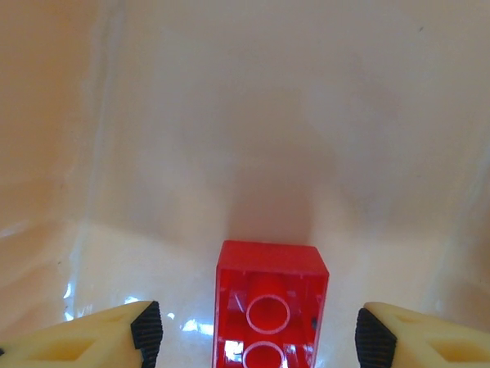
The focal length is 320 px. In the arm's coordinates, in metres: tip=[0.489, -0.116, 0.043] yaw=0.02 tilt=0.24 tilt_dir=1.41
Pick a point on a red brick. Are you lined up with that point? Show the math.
Red brick: at (271, 320)
Where the gripper would land: (258, 316)
Gap right in the image ≈ 0.004 m
Gap up in the image ≈ -0.001 m
Image right, in the arm's axes = (cos(yaw), sin(yaw)) = (cos(0.02), sin(0.02)) = (1.000, 0.020)
Image up, in the arm's axes = (-sin(yaw), cos(yaw)) = (-0.020, 1.000)
Move = gap right * image right + gap up * image up = 0.004 * (1.000, 0.020) + (-0.001) * (-0.020, 1.000) = (0.004, -0.001) m
Goal = tip + move = (0.489, -0.116) + (0.004, -0.001) = (0.493, -0.117) m
Length of the move = sqrt(0.004^2 + (-0.001)^2) = 0.004 m
Lined up (within 0.02 m)? 0.004 < 0.02, so yes
